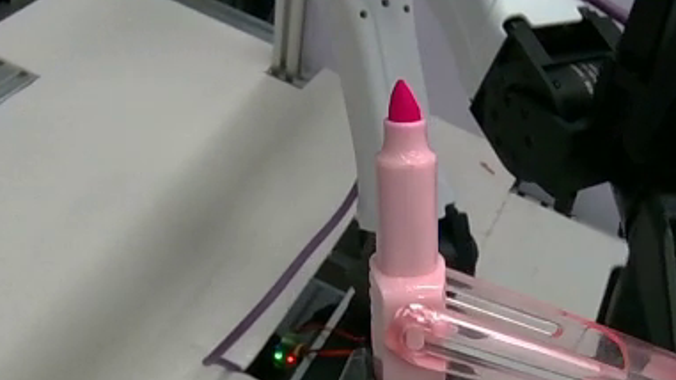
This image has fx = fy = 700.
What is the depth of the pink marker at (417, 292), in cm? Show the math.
Physical span ≈ 1.2 cm
Opposite edges: (371, 292), (444, 292)
Apparent span = 444 - 371 = 73 px
Depth = focal length · physical span / apparent span = 700 · 1.2 / 73 = 11.5 cm
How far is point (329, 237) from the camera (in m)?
0.687
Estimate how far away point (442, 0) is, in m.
0.379
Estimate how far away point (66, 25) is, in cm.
80.4
